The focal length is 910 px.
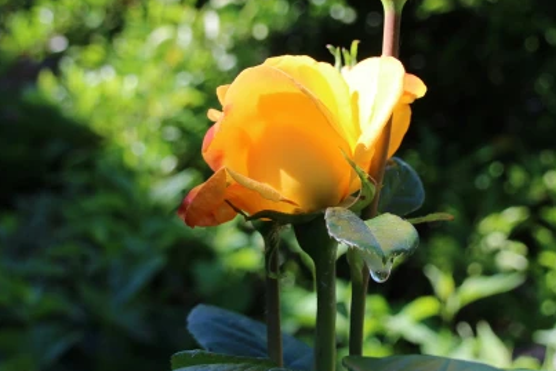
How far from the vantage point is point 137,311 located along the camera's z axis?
1306 millimetres

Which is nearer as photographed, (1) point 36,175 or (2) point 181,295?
(2) point 181,295

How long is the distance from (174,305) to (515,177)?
80cm

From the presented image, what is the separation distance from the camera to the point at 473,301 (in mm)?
1889

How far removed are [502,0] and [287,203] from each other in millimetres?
1913

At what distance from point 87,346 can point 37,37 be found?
106cm

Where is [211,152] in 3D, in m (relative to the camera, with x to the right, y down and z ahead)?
(-0.03, -0.01, 0.37)

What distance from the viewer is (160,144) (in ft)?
5.58

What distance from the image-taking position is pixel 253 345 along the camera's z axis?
18.1 inches

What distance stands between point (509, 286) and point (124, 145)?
76 centimetres

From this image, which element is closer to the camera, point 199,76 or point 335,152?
point 335,152

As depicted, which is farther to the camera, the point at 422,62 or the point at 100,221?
the point at 422,62

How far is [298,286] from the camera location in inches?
69.8

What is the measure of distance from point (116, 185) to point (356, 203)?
4.25 feet

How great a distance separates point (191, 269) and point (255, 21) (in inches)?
25.5

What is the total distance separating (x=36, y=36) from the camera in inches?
86.4

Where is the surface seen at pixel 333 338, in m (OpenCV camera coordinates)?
(0.02, 0.06, 0.38)

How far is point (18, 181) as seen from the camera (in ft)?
6.91

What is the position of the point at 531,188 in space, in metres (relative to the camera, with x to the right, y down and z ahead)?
(0.54, 0.01, 1.91)

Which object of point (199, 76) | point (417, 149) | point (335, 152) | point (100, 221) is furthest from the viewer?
point (417, 149)

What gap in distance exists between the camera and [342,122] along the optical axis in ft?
1.22

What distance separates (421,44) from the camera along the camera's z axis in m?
2.32

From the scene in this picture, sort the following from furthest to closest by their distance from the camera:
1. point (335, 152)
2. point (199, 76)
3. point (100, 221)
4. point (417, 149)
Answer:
1. point (417, 149)
2. point (199, 76)
3. point (100, 221)
4. point (335, 152)
